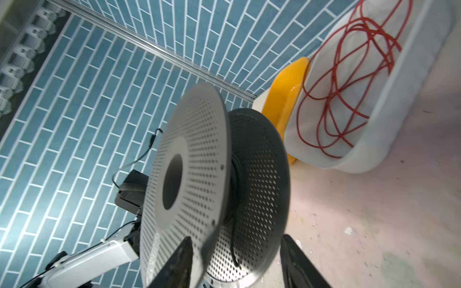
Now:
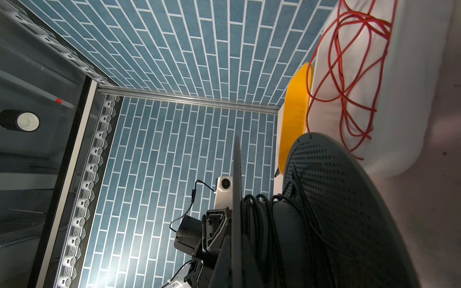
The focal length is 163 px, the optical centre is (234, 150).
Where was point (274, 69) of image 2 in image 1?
[264, 55]
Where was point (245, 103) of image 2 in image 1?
[225, 80]
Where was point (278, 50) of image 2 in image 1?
[275, 36]
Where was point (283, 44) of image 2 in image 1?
[282, 32]
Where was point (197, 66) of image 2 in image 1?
[185, 16]
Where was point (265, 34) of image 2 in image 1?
[269, 14]
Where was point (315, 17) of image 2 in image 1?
[319, 18]
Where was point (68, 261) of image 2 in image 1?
out of view
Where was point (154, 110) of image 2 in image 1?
[115, 49]
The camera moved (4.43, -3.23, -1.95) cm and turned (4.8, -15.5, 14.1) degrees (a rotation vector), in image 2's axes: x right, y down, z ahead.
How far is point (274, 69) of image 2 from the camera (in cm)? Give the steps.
Match in image 1: (264, 55)
Lens distortion: small, but non-square pixels can throw off triangulation
Depth ≈ 59.0 cm
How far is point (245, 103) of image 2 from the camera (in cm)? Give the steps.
Match in image 1: (225, 80)
Lens distortion: small
With the camera's turn undone = (225, 80) rotated by (-4.8, 15.5, -14.1) degrees = (254, 94)
Parallax in x = 254 − 245 = 9 px, too small to triangulate
Depth ≈ 85.9 cm
